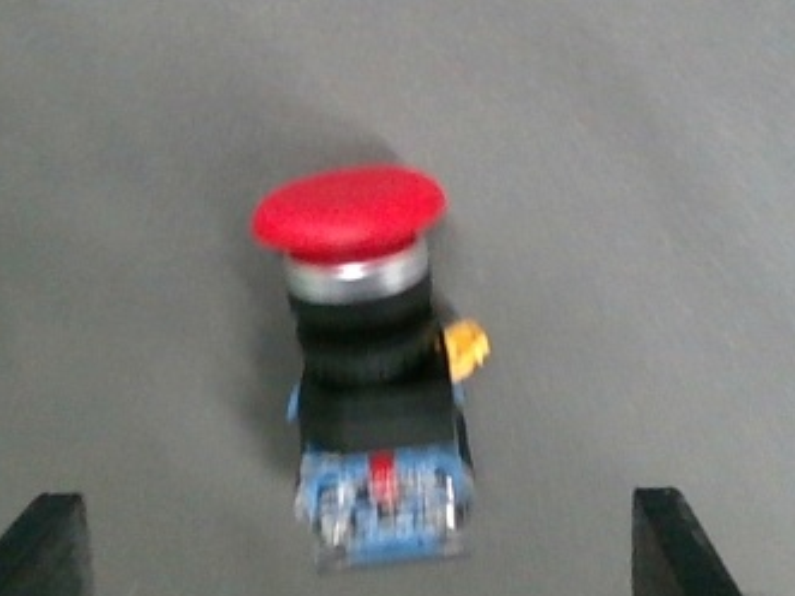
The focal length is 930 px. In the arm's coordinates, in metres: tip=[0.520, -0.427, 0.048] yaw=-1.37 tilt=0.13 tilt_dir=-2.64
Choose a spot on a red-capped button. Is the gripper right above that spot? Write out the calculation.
Red-capped button: at (366, 361)
Where the gripper would land: (367, 476)
Error right in the image ≈ 0.000 m
Error up in the image ≈ 0.025 m
Image right, in the arm's axes = (cos(yaw), sin(yaw)) = (cos(-1.37), sin(-1.37)) = (0.199, -0.980)
Image up, in the arm's axes = (-sin(yaw), cos(yaw)) = (0.980, 0.199)
Move = error right · image right + error up · image up = 0.000 · (0.199, -0.980) + 0.025 · (0.980, 0.199) = (0.025, 0.005) m
New position = tip + move = (0.520, -0.427) + (0.025, 0.005) = (0.545, -0.422) m
Length of the move = √(0.025² + 0.005²) = 0.025 m
Lined up (within 0.02 m)? 0.025 ≥ 0.02, so no
